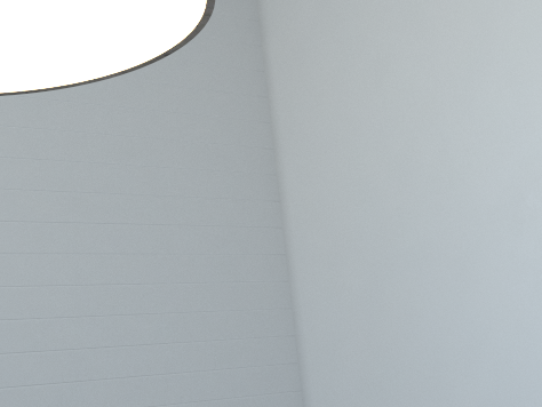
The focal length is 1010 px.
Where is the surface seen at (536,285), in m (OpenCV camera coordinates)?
(1.10, 0.34, 4.14)

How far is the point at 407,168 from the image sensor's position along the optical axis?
188 inches

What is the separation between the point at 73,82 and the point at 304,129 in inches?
155

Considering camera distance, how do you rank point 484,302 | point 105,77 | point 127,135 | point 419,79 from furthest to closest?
point 127,135 → point 419,79 → point 484,302 → point 105,77

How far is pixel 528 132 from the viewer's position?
4210mm

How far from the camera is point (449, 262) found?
4534mm

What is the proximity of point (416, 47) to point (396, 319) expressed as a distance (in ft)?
4.21

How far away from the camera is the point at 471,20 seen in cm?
449

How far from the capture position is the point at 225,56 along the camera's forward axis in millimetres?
5568

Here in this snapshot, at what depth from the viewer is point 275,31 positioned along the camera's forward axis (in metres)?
5.64

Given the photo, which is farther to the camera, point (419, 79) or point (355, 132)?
point (355, 132)

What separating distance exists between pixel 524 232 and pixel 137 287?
187cm

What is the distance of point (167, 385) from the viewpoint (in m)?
4.88

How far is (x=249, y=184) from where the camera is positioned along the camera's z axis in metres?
5.47

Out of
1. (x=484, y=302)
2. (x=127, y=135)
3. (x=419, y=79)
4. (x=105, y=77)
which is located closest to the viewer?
(x=105, y=77)

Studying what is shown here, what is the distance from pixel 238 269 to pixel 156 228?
516 millimetres

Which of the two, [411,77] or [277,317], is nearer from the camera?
[411,77]

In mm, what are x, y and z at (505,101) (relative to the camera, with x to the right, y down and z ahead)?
(1001, -435, 4317)

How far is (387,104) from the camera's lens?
4.90m

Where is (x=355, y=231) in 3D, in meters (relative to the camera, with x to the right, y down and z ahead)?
(0.42, 0.14, 5.05)

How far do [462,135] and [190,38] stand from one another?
3.28 m

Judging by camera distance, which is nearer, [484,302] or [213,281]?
[484,302]

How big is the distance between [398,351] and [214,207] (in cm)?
124
